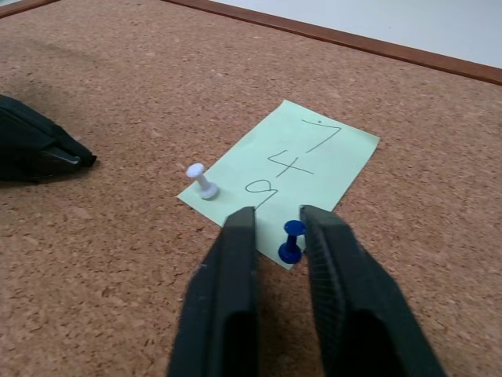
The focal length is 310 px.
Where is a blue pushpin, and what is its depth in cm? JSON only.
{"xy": [292, 239], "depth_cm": 9.6}
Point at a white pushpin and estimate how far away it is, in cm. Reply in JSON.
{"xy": [202, 181], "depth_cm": 11.3}
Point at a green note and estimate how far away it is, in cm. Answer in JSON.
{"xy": [294, 173], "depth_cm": 12.5}
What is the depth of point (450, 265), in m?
0.098
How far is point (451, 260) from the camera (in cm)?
9.9
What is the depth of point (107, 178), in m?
0.123
